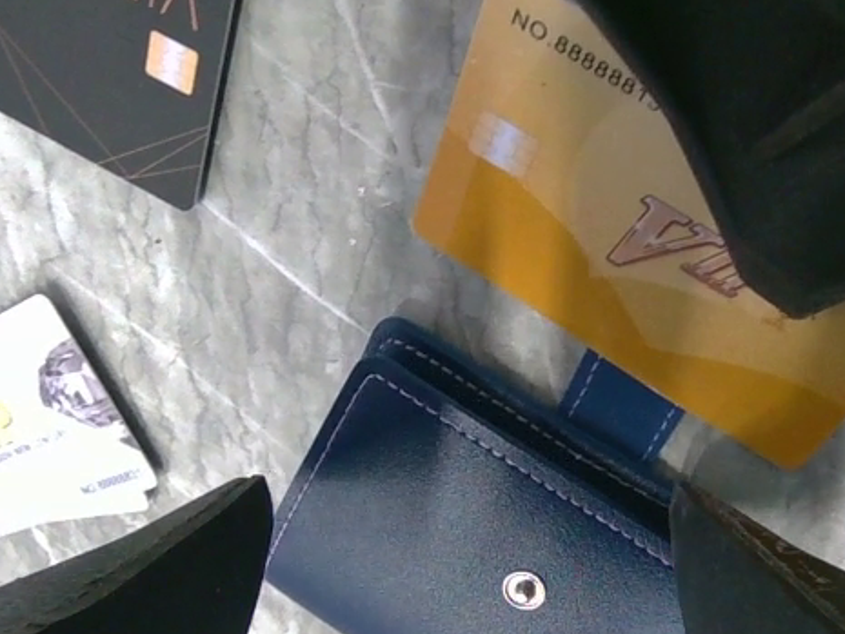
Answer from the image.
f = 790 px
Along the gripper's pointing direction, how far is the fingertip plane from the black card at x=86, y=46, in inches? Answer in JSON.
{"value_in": 2.8}
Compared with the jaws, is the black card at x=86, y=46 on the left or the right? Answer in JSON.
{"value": "left"}
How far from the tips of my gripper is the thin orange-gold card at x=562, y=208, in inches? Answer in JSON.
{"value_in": 2.2}
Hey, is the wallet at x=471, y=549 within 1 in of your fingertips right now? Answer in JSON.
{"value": true}
